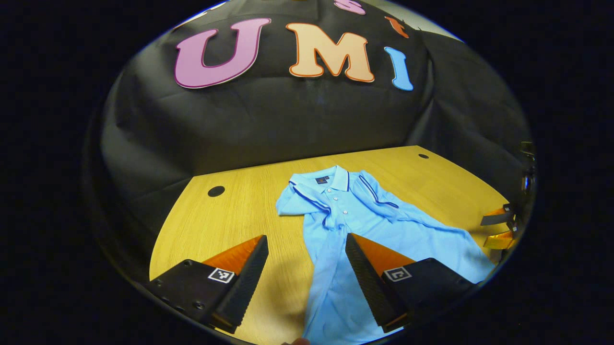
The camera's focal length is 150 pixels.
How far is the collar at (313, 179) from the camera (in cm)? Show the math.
Actual size ≈ 16.1 cm
Edges: (289, 181), (348, 178)
Size in pixels = √((348 - 289)² + (181 - 178)²) = 59 px
Depth = focal length × actual size / size in pixels = 150 × 16.1 / 59 = 40.9 cm
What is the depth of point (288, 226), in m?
0.266
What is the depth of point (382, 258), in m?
0.087
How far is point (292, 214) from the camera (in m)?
0.292
